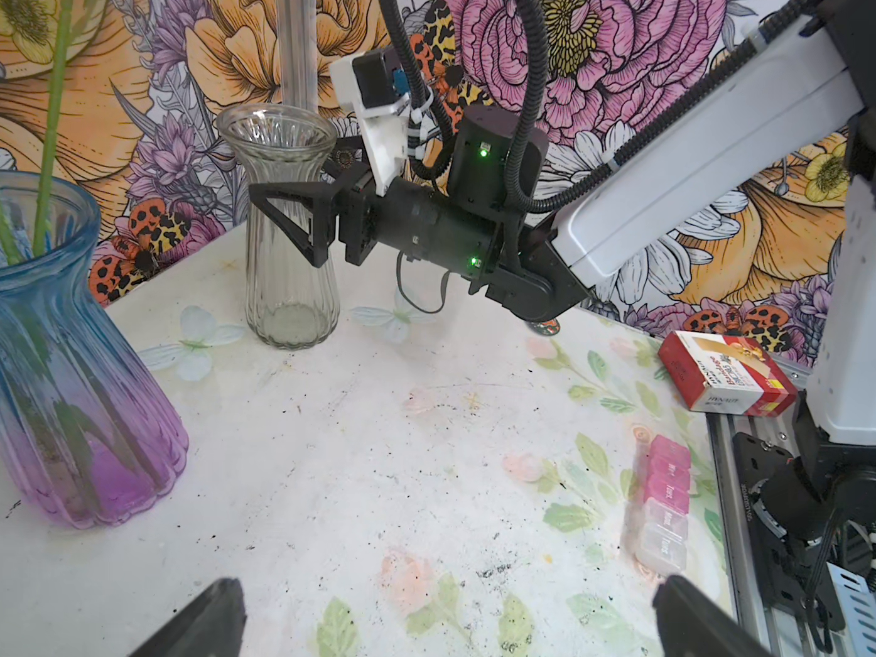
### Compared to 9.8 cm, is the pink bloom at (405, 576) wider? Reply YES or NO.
NO

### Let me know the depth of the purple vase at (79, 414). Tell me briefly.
It's roughly 26.9 cm from the lens.

